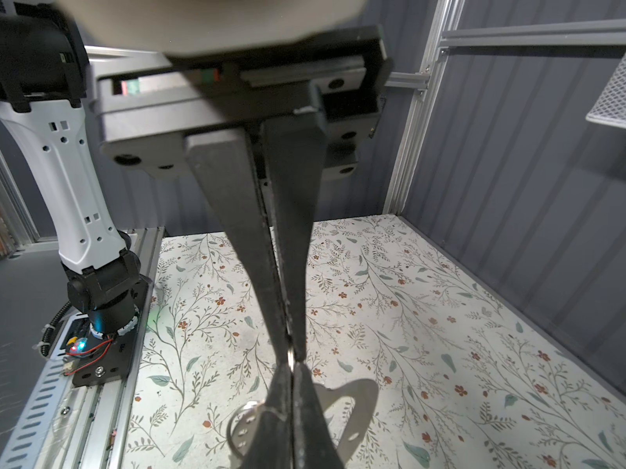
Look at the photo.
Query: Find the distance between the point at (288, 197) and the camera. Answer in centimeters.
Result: 8.7
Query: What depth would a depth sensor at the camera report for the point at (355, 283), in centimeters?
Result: 59.9
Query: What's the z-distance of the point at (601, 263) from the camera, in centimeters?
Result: 49.0
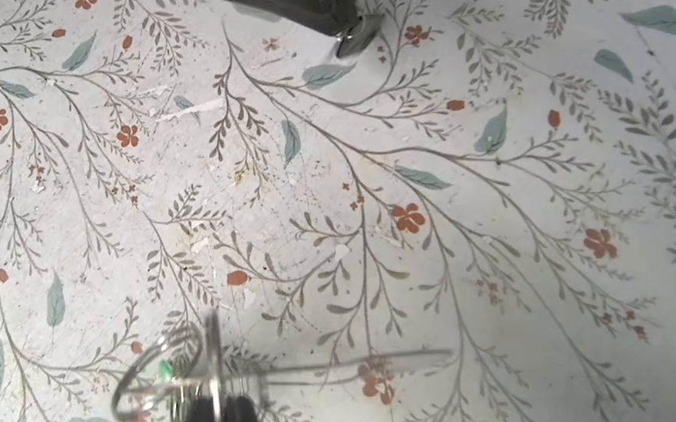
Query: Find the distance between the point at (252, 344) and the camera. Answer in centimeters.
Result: 26.8
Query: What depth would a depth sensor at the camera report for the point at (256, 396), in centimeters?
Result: 26.2
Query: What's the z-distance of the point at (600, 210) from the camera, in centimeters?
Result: 30.0
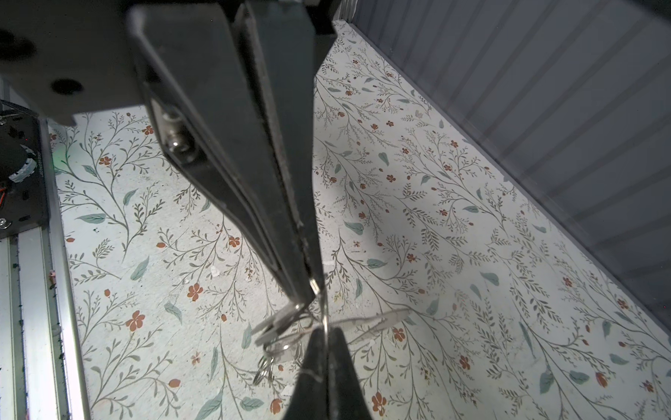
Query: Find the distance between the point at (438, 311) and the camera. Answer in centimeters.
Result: 36.4
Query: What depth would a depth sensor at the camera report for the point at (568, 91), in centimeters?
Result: 43.5
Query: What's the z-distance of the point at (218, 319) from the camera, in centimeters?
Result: 30.3
